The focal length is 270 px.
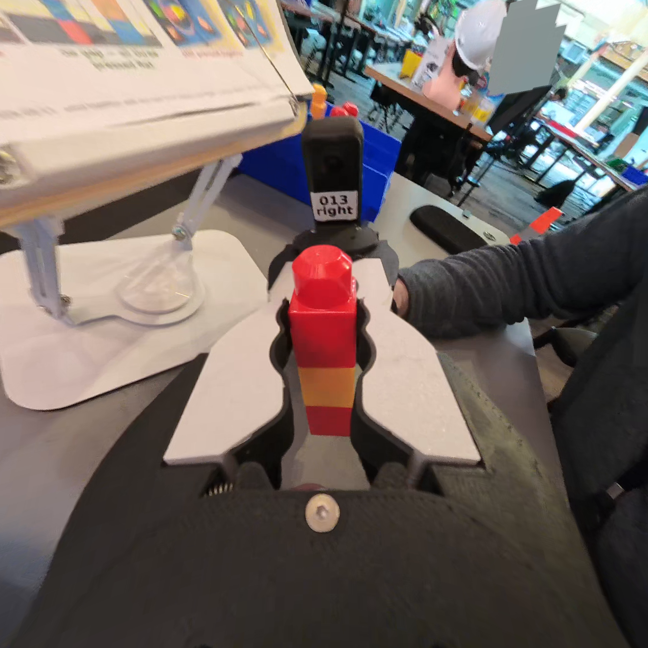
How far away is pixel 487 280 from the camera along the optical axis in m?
0.361

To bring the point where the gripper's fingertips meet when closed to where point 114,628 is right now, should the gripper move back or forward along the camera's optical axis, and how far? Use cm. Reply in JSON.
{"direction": "back", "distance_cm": 10.5}

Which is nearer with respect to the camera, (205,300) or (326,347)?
(326,347)

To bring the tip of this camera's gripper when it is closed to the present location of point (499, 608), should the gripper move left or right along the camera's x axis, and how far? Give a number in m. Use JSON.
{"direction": "right", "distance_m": 0.025}

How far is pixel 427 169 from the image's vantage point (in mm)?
2067

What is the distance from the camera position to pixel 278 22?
221mm

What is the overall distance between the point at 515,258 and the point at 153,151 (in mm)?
435

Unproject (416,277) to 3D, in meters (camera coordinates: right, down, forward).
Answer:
(0.112, -0.056, 0.328)

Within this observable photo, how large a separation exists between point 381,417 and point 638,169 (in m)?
4.837

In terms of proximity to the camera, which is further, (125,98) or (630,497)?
(630,497)

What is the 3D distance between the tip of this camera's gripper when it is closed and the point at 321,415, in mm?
69

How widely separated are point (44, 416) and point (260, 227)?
30.7cm

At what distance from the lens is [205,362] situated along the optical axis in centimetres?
8.8

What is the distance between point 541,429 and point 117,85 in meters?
0.484

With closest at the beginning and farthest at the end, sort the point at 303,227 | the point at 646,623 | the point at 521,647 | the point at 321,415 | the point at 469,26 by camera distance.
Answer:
the point at 521,647, the point at 321,415, the point at 646,623, the point at 303,227, the point at 469,26

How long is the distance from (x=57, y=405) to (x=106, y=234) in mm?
195

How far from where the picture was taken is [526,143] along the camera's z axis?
474.2cm

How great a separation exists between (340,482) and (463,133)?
1.832 m

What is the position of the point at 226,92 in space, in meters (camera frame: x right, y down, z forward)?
(-0.058, -0.137, 0.161)

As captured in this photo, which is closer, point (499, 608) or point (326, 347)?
point (499, 608)

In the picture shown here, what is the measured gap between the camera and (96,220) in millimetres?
304

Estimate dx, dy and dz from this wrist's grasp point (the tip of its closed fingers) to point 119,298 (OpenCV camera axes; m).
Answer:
(-0.187, -0.013, 0.107)

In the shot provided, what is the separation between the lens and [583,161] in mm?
3904

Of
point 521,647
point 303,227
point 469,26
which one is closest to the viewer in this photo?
point 521,647

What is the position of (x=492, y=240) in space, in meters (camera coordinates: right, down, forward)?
(0.414, -0.206, 0.668)

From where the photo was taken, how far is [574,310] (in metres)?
0.380

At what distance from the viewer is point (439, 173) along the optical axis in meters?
2.050
